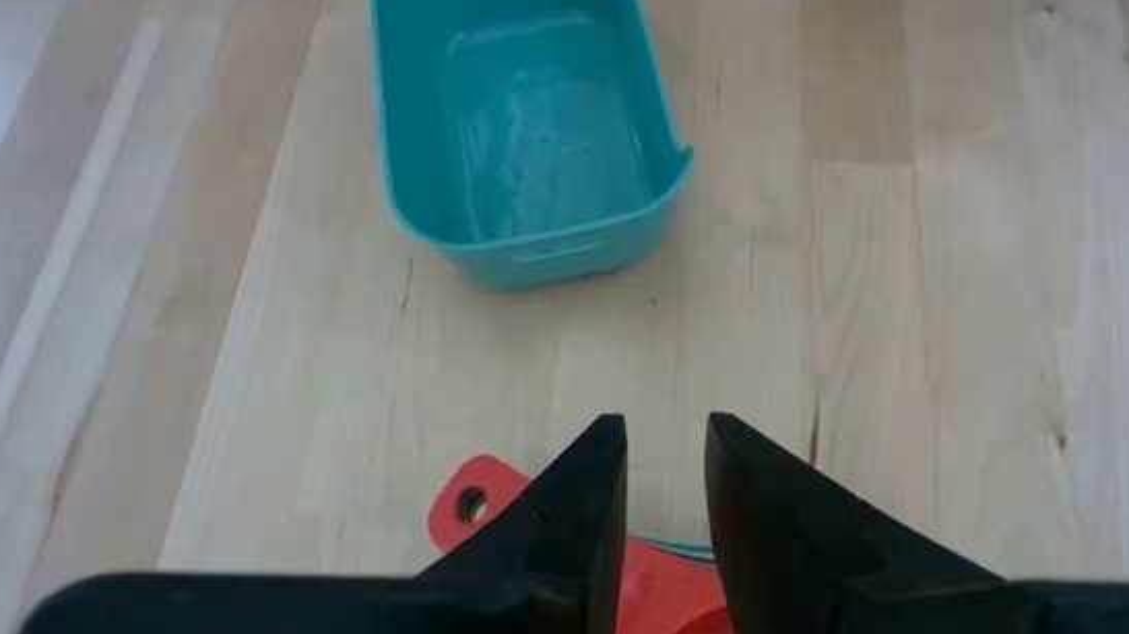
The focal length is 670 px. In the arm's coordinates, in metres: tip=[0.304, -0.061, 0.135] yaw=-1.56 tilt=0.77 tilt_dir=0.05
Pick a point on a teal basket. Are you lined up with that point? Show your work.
Teal basket: at (537, 160)
Spot straight below the gripper: (644, 538)
Error right in the picture ≈ -0.043 m
Error up in the picture ≈ 0.158 m
Picture right, in the arm's axes = (cos(yaw), sin(yaw)) = (cos(-1.56), sin(-1.56)) = (0.011, -1.000)
Picture up, in the arm's axes = (-sin(yaw), cos(yaw)) = (1.000, 0.011)
Move = error right * picture right + error up * picture up = -0.043 * (0.011, -1.000) + 0.158 * (1.000, 0.011) = (0.158, 0.045) m
Goal = tip + move = (0.304, -0.061) + (0.158, 0.045) = (0.462, -0.016) m
Distance to move = sqrt(0.158^2 + 0.045^2) = 0.164 m
Lined up (within 0.02 m)? 0.164 >= 0.02, so no
